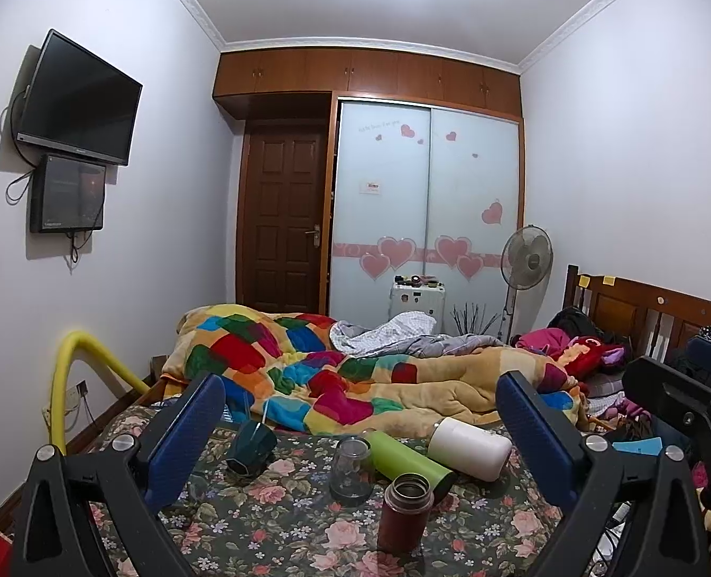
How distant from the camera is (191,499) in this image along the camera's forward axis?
42.0 centimetres

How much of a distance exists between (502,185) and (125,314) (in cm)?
277.8

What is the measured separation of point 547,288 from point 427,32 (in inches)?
83.63

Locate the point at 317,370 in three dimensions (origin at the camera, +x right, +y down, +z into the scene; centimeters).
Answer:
(-12.5, 27.4, 105.5)

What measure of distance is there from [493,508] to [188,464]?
50.7 centimetres

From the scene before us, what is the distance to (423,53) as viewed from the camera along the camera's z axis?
2106 millimetres

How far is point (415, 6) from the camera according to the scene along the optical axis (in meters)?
1.54

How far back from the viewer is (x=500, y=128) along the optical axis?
7.394ft

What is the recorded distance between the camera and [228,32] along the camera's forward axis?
1.87 metres

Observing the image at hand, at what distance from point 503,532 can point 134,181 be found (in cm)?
203.3

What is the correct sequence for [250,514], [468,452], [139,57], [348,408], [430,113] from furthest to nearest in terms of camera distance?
[430,113], [139,57], [348,408], [468,452], [250,514]

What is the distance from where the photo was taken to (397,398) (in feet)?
3.02

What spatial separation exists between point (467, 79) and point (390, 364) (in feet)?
7.86

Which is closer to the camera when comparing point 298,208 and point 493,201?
point 493,201

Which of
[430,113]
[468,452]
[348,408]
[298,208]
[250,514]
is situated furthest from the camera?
[298,208]

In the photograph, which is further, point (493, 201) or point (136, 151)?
point (493, 201)

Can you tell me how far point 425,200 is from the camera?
2373 mm

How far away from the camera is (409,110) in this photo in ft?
7.40

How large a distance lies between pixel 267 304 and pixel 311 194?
3.796 ft

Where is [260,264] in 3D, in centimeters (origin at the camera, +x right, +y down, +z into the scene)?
(-91.8, -22.9, 306.2)

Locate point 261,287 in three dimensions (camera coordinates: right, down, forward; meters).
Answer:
(-0.916, -0.004, 3.099)

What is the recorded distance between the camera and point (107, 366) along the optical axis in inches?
49.04

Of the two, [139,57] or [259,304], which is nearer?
[139,57]
